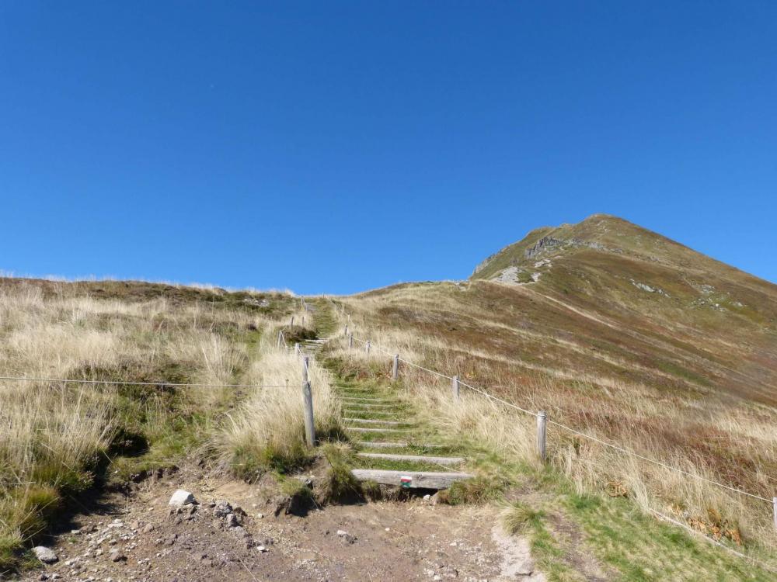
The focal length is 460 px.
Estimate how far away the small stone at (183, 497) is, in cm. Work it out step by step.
Edge pixels: (168, 501), (196, 501)
Physical size ≈ 34.9 cm
Size in pixels = 196 − 168 = 28 px
Depth = focal length × physical size / size in pixels = 460 × 34.9 / 28 = 573.4 cm
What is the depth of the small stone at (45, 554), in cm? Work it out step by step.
Edge pixels: (32, 552), (58, 558)
Physical size ≈ 25.6 cm
Size in pixels = √((58 − 32)² + (558 − 552)²) = 27 px
Depth = focal length × physical size / size in pixels = 460 × 25.6 / 27 = 436.1 cm
